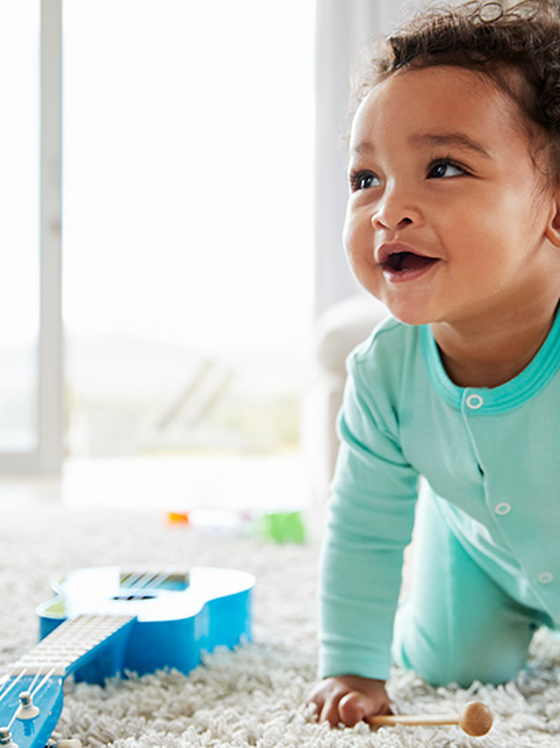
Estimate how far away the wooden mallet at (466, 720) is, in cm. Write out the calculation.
Edge pixels: (365, 720), (493, 720)
Actual size ≈ 8.9 cm
Size in the image = 493 - 365 = 128 px
Focal length ≈ 980 px
Distance from the camera = focal length · actual size / size in the image = 980 · 8.9 / 128 = 68.1 cm
